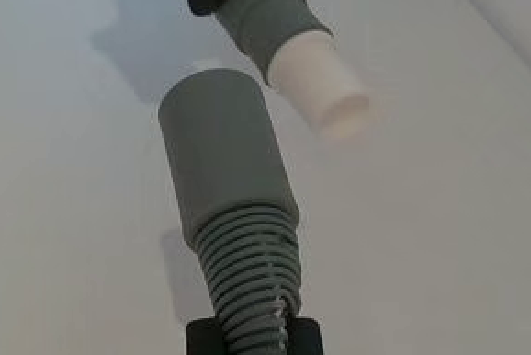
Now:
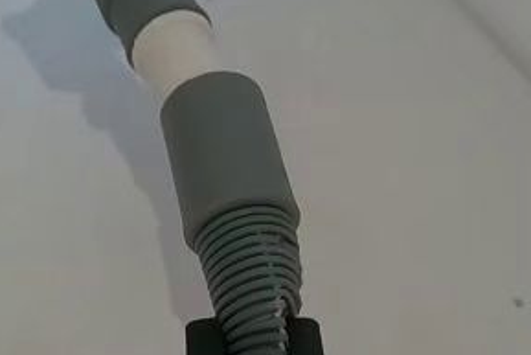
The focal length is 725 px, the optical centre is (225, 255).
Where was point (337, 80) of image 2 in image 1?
[373, 97]
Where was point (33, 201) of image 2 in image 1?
[86, 199]
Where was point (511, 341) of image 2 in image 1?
[530, 352]
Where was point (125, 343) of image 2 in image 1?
[167, 335]
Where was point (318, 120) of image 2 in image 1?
[354, 135]
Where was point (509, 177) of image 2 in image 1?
out of view
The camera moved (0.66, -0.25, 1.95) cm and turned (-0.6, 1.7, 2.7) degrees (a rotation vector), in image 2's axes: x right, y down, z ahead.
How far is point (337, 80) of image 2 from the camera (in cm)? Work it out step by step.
In image 1: (373, 97)
Lens distortion: small
Without the rotation = (373, 97) rotated by (0.6, -1.7, -2.7) degrees = (343, 84)
Parallax in x = 343 - 337 = 6 px, too small to triangulate
Estimated depth ≈ 40.0 cm
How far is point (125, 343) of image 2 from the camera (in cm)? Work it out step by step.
In image 1: (167, 335)
Lens distortion: small
Without the rotation = (167, 335) rotated by (0.6, -1.7, -2.7) degrees = (149, 331)
Parallax in x = 149 - 125 = 24 px
Pixels from centre = 149 - 225 = -76 px
Depth = (focal length × move right - pixels from centre × move ahead) / parallax = (725 × 0.66 - (-76) × 1.95) / 24 = (478.5 - (-148.2)) / 24 = 626.7 / 24 = 26.1 cm
